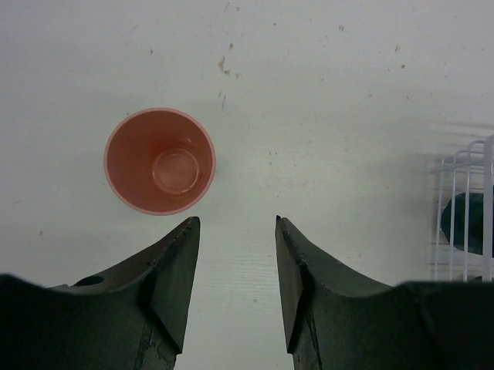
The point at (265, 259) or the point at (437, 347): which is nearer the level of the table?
The point at (265, 259).
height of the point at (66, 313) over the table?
13.9 inches.
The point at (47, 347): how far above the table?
14.0 inches.
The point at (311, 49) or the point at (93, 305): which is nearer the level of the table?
The point at (311, 49).
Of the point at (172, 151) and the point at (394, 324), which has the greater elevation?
The point at (394, 324).
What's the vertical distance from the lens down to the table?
15.9 inches.
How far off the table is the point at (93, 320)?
13.6 inches.
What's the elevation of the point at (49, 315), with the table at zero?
14.1 inches.
